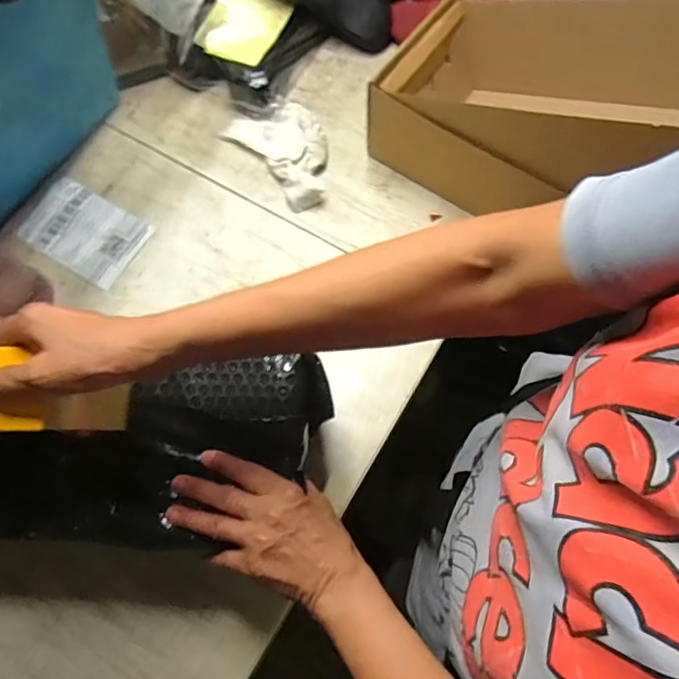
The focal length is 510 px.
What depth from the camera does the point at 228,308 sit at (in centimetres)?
30.5

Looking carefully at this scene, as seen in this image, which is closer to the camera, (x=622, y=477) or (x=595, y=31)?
(x=622, y=477)

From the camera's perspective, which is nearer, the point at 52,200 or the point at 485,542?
the point at 485,542

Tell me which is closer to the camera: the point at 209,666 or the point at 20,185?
the point at 209,666

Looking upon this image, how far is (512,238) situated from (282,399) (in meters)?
0.236

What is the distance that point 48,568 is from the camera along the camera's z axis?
51.6 centimetres

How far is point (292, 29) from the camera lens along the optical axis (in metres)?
0.651

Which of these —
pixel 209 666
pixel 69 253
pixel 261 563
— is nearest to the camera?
pixel 261 563

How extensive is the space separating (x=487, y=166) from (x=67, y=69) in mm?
470

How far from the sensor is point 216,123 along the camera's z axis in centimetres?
68.1

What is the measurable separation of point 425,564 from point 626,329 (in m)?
0.331

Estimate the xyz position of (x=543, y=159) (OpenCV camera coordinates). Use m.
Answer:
(0.195, -0.173, 0.485)

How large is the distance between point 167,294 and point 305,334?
0.363 meters

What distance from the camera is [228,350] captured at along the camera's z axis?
0.309m

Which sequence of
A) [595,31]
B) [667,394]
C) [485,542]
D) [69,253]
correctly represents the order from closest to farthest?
1. [667,394]
2. [485,542]
3. [595,31]
4. [69,253]

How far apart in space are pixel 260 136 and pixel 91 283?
0.282m

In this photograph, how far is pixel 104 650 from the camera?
0.492 meters

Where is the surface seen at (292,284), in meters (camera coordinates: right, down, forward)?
(-0.029, -0.033, 0.306)

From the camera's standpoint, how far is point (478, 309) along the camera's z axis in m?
0.293

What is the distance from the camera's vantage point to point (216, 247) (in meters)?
0.624

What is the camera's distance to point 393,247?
299 mm

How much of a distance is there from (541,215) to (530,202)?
0.284 m

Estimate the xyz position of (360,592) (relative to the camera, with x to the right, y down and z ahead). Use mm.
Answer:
(15, 181, 365)
